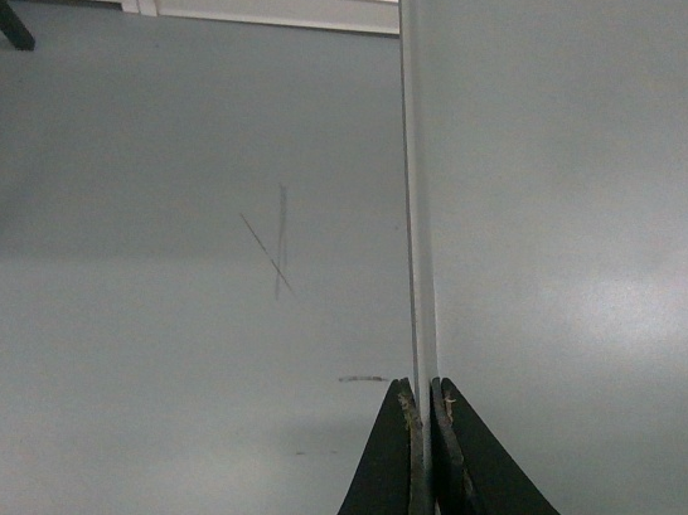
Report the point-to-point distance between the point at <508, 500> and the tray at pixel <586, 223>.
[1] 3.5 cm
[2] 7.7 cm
2
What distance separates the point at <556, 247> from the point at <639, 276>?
2.3 cm.
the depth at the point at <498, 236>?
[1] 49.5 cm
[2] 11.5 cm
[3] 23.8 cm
2
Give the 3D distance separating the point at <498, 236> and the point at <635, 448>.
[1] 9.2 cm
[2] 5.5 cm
2
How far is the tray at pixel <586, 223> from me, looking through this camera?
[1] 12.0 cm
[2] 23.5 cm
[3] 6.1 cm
1
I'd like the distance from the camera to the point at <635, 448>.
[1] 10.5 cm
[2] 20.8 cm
1
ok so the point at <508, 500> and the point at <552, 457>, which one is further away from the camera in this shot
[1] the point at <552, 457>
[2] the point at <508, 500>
1
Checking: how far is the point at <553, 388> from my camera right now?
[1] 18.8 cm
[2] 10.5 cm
2
